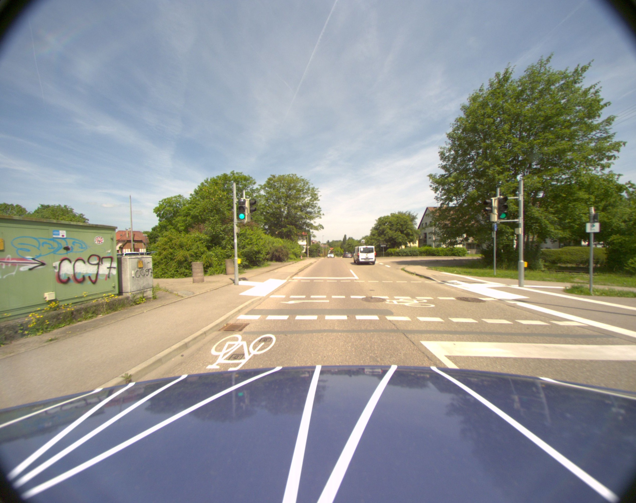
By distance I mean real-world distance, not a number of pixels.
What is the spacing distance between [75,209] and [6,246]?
283ft

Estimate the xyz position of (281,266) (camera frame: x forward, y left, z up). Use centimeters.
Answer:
(2035, 344, -112)

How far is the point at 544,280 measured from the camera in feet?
35.7

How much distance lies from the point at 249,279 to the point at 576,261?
2605 cm

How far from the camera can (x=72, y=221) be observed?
58706mm

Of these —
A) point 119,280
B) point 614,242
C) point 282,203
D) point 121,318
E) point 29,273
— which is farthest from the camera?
point 282,203

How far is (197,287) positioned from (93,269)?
4667 millimetres

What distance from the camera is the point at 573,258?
18.9 meters

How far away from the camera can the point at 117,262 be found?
6.36 metres

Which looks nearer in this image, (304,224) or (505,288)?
(505,288)

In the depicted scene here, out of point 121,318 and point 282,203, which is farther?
point 282,203

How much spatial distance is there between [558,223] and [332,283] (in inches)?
735

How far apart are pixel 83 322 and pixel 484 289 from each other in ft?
40.7

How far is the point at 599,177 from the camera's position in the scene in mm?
15461

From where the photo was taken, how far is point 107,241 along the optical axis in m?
5.59

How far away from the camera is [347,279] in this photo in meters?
12.3

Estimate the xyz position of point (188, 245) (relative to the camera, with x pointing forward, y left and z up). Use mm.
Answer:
(15004, 8785, 537)

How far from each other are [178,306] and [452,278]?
1212cm

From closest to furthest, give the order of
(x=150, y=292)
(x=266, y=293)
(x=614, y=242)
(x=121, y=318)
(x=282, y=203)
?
1. (x=121, y=318)
2. (x=150, y=292)
3. (x=266, y=293)
4. (x=614, y=242)
5. (x=282, y=203)

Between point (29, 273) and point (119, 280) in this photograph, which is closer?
point (29, 273)

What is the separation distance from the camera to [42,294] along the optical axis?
4.32 m

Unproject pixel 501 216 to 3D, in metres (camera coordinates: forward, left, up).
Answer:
(8.38, -6.83, 1.42)

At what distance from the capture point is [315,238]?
132 feet
